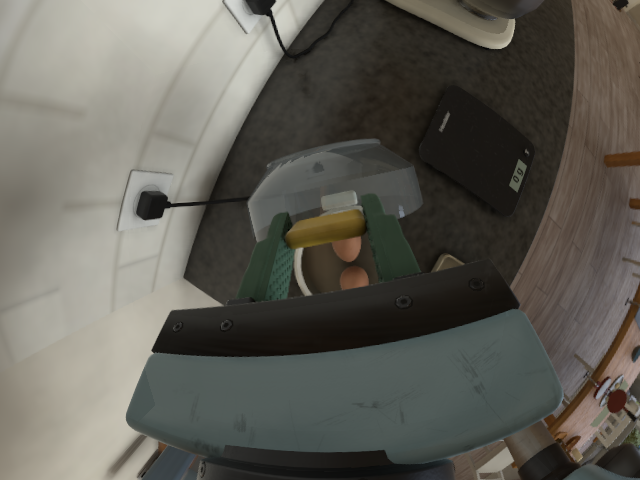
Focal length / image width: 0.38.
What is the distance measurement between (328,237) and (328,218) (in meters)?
0.020

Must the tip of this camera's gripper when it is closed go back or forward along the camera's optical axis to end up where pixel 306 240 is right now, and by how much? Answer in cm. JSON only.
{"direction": "back", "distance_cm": 2.7}

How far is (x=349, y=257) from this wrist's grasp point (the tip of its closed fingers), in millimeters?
200

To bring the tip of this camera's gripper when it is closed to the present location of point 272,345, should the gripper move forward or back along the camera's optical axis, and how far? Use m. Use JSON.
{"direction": "back", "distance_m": 0.095}

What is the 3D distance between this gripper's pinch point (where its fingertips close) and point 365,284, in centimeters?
21.9

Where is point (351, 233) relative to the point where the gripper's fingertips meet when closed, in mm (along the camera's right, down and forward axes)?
(11, 11, -30)

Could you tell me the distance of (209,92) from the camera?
278 mm

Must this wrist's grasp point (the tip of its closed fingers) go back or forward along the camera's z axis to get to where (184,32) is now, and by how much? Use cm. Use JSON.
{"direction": "forward", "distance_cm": 1.9}

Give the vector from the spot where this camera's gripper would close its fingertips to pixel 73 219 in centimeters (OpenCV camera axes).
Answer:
(-26.8, -0.7, 1.2)

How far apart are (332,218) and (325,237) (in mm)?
18

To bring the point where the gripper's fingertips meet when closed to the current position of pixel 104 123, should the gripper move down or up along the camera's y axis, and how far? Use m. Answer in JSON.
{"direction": "up", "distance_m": 0.101}

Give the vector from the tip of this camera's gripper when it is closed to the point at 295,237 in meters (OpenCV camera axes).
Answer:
(-0.017, 0.013, -0.026)

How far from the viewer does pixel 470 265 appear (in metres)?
0.060

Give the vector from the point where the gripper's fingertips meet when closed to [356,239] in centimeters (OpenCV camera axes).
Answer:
(4.6, 1.4, 18.5)

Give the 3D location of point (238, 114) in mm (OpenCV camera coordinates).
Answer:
(-145, -224, 378)

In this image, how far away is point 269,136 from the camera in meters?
0.404

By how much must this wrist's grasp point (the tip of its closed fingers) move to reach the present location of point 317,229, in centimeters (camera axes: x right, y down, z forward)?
(-0.6, 0.9, -2.8)

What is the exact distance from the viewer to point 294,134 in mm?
398

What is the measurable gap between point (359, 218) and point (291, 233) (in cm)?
3.6

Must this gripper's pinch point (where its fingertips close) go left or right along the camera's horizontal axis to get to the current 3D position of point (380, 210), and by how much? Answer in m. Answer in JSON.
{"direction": "right", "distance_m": 0.027}
